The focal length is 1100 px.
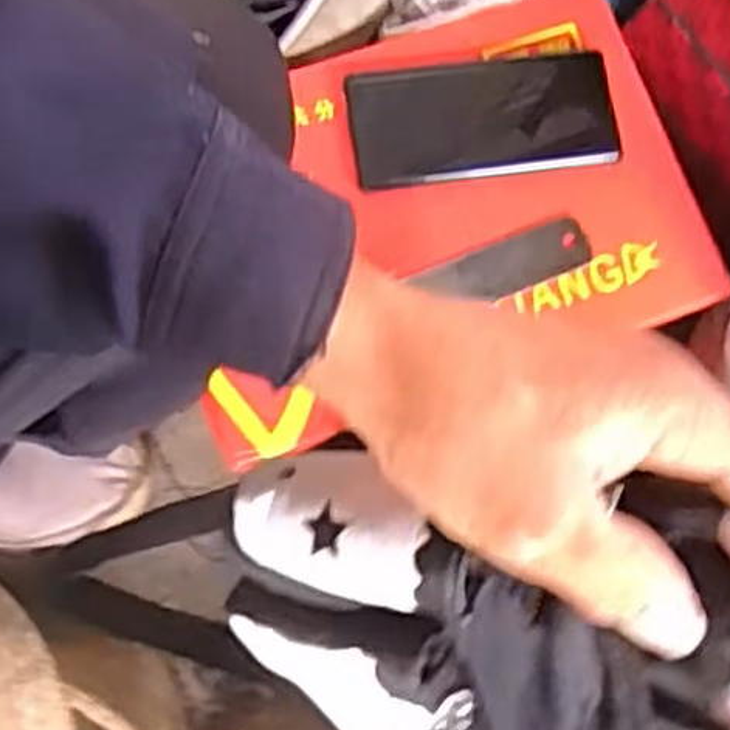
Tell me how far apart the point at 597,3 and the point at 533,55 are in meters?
0.06

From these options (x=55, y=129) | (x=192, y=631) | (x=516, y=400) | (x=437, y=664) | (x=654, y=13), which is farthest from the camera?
(x=192, y=631)

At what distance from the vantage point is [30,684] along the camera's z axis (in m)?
0.62

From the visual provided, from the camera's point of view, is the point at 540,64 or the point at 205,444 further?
the point at 205,444

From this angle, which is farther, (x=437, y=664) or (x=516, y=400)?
(x=437, y=664)

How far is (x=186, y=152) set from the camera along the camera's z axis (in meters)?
0.29

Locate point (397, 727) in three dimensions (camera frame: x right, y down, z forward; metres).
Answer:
(0.012, 0.136, 0.439)

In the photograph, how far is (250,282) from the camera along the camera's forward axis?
0.29 metres

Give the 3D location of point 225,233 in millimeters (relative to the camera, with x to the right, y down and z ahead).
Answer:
(-37, -35, 291)

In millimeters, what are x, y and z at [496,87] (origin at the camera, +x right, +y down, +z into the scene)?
(79, -166, 648)

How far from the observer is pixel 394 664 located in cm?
34.9

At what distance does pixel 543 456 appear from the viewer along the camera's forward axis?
11.24 inches

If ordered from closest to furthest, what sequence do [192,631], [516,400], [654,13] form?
[516,400] → [654,13] → [192,631]

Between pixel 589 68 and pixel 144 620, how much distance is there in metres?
0.44

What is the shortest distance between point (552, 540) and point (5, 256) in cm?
15.5

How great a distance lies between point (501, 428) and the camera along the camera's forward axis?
11.28 inches

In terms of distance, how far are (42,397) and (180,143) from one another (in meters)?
0.15

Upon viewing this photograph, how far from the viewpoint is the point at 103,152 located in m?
0.27

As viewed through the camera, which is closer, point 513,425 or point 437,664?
point 513,425

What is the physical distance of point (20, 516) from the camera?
2.174 ft

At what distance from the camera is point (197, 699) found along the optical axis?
0.70m

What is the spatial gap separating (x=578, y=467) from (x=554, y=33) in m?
0.44

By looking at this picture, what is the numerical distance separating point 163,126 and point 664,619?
189mm
